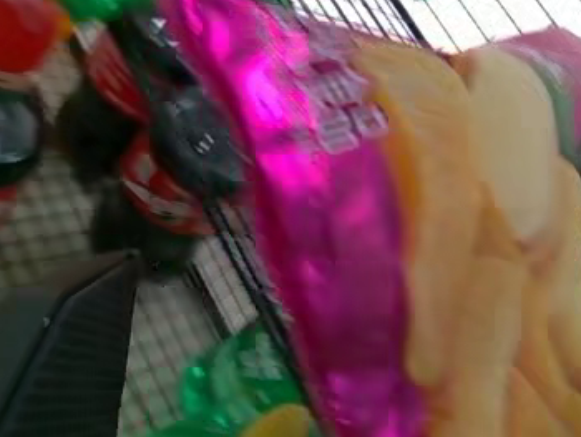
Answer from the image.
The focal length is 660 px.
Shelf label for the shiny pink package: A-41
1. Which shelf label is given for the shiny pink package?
A-41
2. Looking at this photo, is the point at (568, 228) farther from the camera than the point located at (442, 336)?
Yes.
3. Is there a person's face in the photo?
No, there isn't.
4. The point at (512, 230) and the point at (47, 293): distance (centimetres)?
8.3 centimetres.
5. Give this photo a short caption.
Snack bag and bottles near wire rack
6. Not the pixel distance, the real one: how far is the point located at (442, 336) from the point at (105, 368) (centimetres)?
5.4 centimetres.
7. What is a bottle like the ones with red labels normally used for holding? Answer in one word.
Drinks
